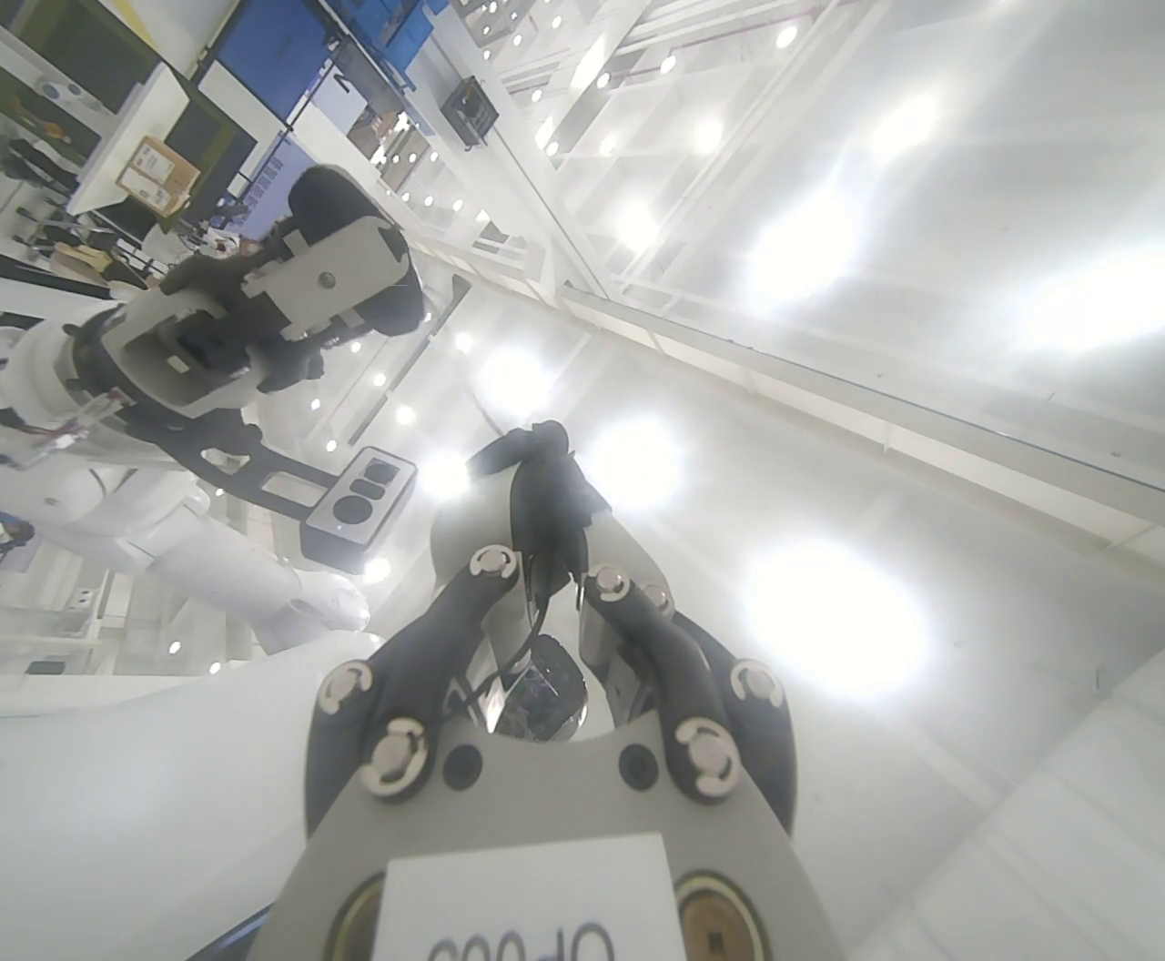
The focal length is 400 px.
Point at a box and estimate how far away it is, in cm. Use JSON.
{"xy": [159, 178], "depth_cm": 161.0}
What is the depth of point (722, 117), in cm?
418.8
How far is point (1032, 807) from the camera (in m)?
1.890
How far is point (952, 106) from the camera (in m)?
2.864
